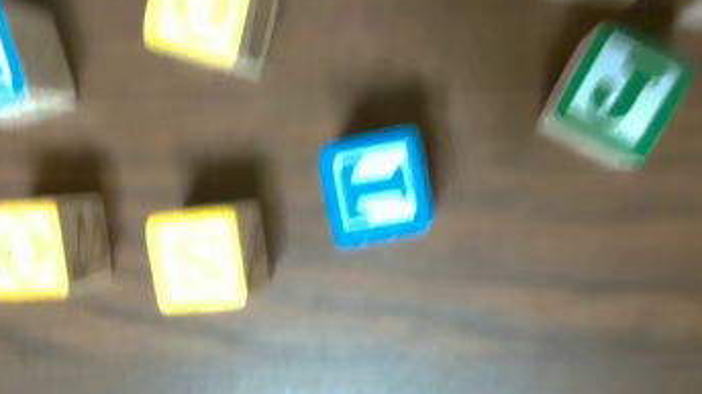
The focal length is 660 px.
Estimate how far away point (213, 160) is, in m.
0.234
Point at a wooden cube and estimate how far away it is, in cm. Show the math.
Location: (41, 233)
Endpoints: (40, 199), (48, 299)
Span in pixels = √((48 − 40)² + (299 − 199)²) = 100 px
True span ≈ 3.3 cm
Distance = focal length × true span / span in pixels = 660 × 3.3 / 100 = 21.8 cm
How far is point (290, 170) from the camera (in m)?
0.232
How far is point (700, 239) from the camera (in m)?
0.222
